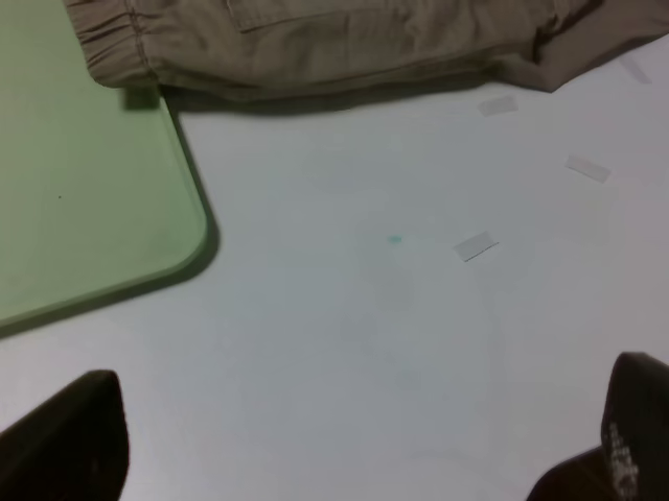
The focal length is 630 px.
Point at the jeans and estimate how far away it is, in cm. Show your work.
Location: (314, 42)
Opposite edges: (83, 50), (627, 50)
Apparent size = 627 - 83 = 544 px
True size ~ 41.2 cm
Distance from the camera = focal length * true size / apparent size = 630 * 41.2 / 544 = 47.7 cm
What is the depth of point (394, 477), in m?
0.33
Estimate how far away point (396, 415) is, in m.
0.35
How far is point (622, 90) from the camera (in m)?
0.49
